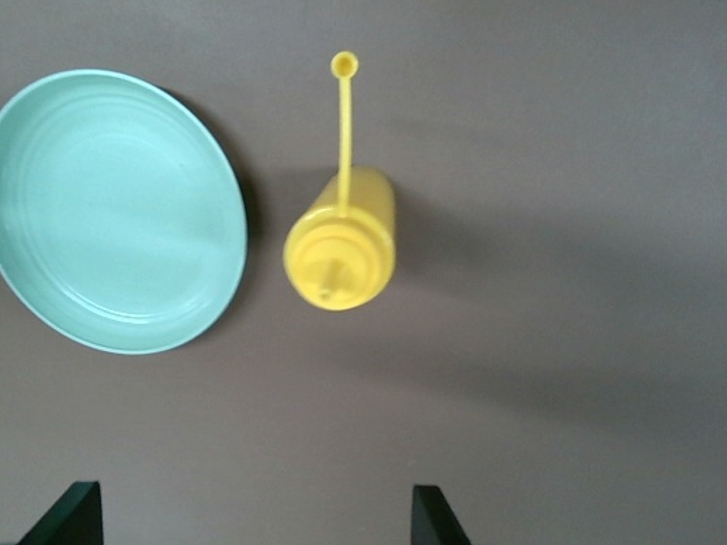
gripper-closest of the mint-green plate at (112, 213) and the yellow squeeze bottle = yellow squeeze bottle
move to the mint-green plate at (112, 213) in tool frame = 12.2 cm to the left / 9.9 cm up / 23.6 cm forward
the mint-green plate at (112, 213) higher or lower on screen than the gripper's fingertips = higher
